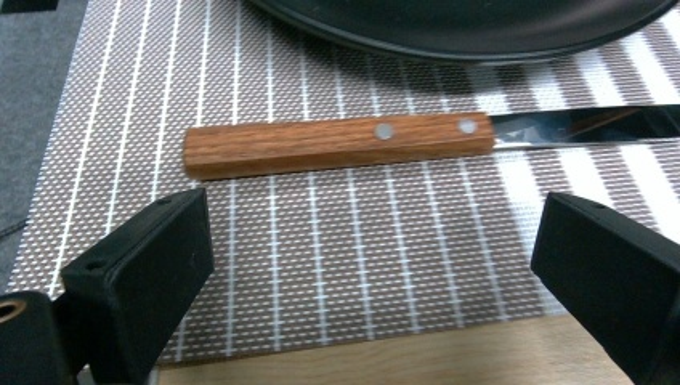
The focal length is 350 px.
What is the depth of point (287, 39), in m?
0.140
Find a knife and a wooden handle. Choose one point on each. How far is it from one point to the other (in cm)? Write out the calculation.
Knife: pixel (259, 148), depth ≈ 10.5 cm
Wooden handle: pixel (230, 151), depth ≈ 10.4 cm
Offset across the image ≈ 0.9 cm
Depth offset = 10.5 − 10.4 = 0.1 cm
Total distance = √(offset across the image² + depth offset²) = √(0.9² + 0.1²) = 0.9 cm
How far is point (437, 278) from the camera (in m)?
0.101
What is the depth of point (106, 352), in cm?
5.8
